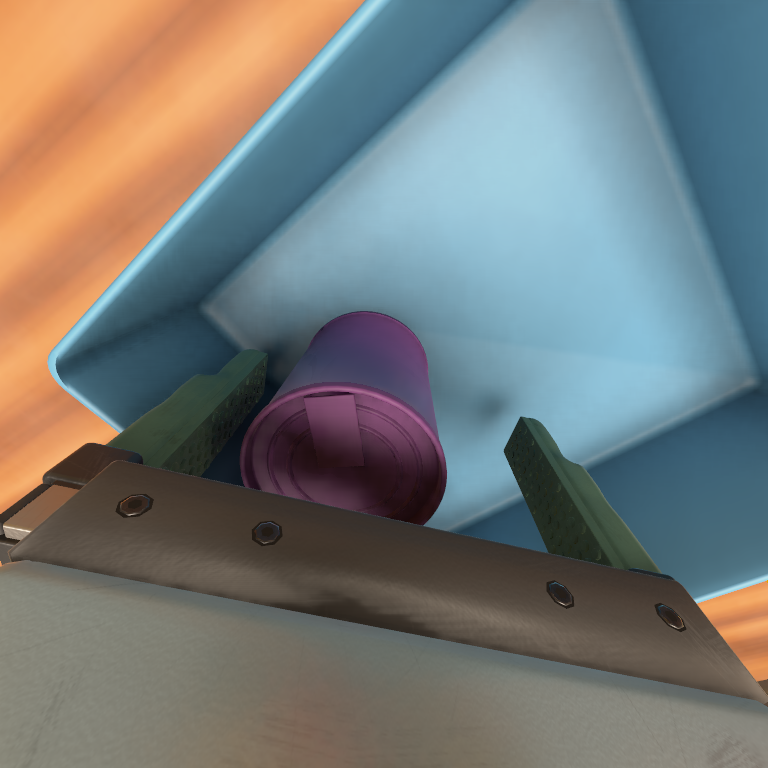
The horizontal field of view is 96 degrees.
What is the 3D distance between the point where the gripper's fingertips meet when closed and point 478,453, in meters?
0.072

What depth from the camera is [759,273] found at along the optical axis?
0.130m

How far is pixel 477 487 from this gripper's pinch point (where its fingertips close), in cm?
9.1

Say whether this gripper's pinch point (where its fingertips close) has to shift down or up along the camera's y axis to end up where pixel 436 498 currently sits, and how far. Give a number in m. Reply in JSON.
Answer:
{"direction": "down", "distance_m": 0.026}

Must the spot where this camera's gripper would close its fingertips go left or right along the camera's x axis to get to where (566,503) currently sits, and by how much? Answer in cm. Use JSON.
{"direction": "right", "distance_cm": 5.3}

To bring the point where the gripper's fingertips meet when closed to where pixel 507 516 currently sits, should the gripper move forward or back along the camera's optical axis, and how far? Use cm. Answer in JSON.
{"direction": "forward", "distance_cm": 5.1}

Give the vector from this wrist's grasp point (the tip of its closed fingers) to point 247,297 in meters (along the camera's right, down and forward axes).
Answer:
(-0.067, -0.049, 0.010)

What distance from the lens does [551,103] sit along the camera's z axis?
0.414 ft

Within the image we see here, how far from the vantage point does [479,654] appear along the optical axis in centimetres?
4.7

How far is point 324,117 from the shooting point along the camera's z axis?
0.084m

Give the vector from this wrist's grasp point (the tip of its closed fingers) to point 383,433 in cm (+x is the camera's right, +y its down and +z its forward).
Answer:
(-0.4, 0.5, -5.3)

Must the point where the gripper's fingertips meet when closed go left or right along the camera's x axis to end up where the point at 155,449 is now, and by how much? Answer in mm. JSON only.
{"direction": "left", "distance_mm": 57}

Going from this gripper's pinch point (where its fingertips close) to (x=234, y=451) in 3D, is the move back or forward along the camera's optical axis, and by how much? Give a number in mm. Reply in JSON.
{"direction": "back", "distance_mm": 19}

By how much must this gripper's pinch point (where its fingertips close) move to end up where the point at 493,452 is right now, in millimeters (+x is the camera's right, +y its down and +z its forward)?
(58, 29, 42)

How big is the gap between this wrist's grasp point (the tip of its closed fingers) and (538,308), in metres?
0.080

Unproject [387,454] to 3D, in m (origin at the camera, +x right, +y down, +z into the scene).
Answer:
(0.001, 0.021, 0.103)

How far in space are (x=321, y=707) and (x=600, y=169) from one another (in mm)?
178

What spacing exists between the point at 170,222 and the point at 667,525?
0.207m

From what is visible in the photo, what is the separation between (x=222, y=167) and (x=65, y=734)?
0.088 metres

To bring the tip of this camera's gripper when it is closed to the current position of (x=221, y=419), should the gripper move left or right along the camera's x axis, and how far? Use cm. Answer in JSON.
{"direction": "left", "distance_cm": 5.4}
